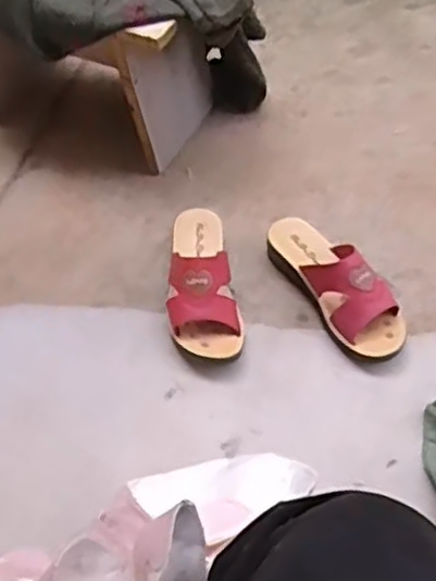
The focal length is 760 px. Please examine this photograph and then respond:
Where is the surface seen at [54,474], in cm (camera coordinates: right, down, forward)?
(-18.0, 20.4, 82.3)

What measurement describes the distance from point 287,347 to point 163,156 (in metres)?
0.354

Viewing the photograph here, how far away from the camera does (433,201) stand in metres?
1.080

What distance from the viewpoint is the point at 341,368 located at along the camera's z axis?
0.886m

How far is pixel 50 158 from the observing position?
1.106m

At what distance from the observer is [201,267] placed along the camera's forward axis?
903mm

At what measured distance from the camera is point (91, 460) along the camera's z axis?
832 millimetres

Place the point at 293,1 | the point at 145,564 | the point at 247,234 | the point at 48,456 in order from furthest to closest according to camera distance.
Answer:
the point at 293,1 > the point at 247,234 > the point at 48,456 > the point at 145,564

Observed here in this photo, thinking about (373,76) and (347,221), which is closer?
(347,221)

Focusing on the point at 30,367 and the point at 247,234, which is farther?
the point at 247,234

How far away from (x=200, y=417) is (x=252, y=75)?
0.523 metres

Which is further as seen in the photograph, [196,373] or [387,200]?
[387,200]

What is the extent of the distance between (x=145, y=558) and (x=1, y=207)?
70.4 cm

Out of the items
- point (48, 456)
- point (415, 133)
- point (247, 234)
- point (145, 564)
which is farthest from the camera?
point (415, 133)

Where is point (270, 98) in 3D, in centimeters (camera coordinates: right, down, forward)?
(7.7, -28.7, 118.5)

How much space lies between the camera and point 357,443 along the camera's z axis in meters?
0.838

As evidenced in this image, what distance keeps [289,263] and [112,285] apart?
22.4cm

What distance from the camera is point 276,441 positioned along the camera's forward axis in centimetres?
84.4

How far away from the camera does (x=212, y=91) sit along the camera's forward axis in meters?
1.164

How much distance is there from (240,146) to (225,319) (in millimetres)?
338

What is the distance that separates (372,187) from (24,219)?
18.99 inches

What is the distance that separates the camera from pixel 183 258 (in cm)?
91.8

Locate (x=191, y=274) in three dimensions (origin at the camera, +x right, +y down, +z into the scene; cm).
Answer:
(-3.0, -1.8, 88.7)
